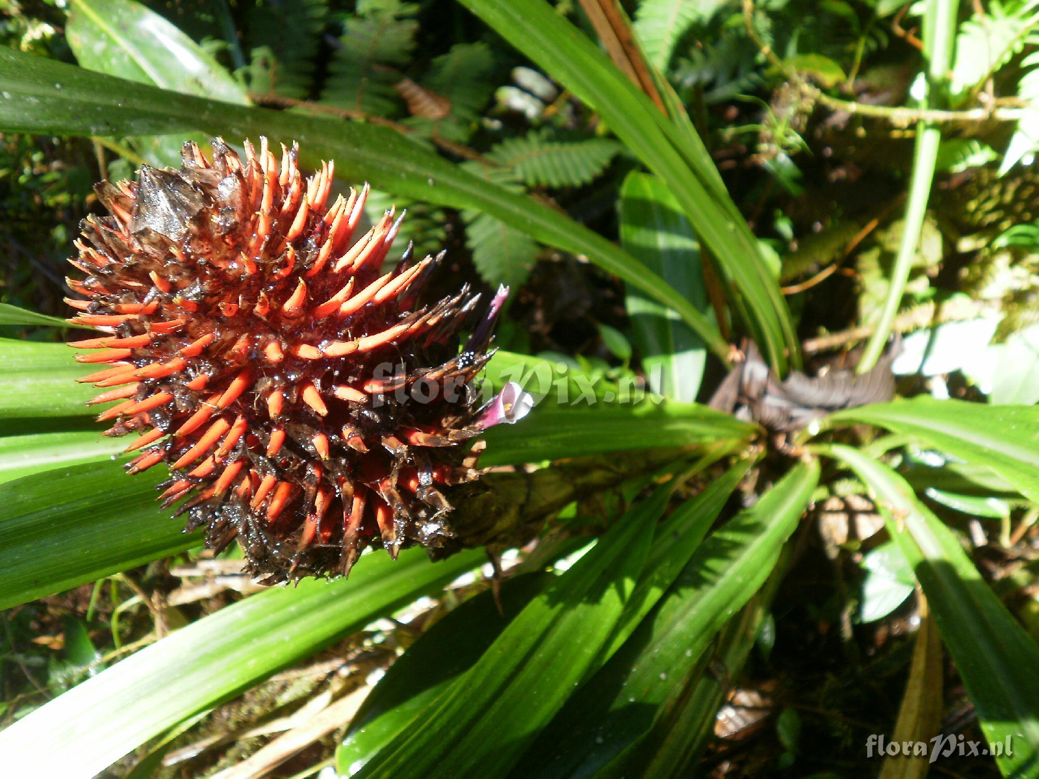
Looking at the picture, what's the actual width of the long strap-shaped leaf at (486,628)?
6 cm
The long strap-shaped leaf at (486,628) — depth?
38 cm
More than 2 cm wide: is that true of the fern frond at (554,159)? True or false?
True
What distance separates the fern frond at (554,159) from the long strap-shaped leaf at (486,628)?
31 cm
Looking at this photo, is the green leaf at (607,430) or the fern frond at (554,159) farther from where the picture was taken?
The fern frond
